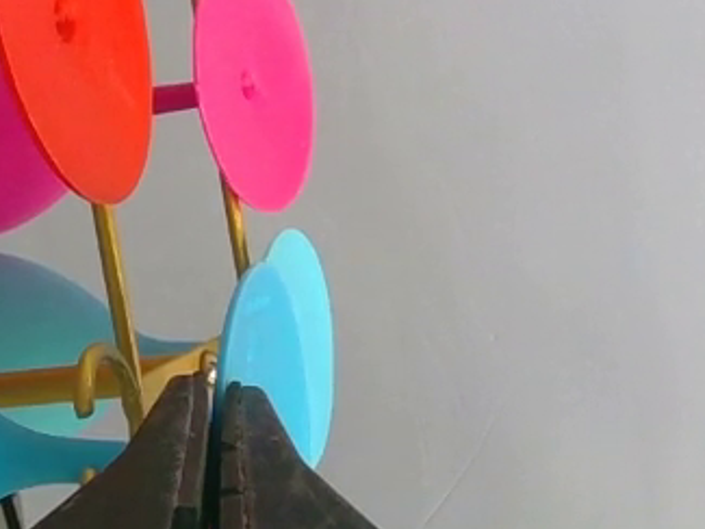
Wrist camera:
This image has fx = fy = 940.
- If I'm looking through this camera, how far away is the spot at pixel column 690, row 50? Round it.
- Close to 68 centimetres.
- Please tell me the depth of the spot at pixel column 656, row 324 as seen from the camera. Round it.
- It's about 69 centimetres away.
- How far is the spot at pixel column 677, row 168 from me, looking through this camera? Round it.
- Close to 68 centimetres.
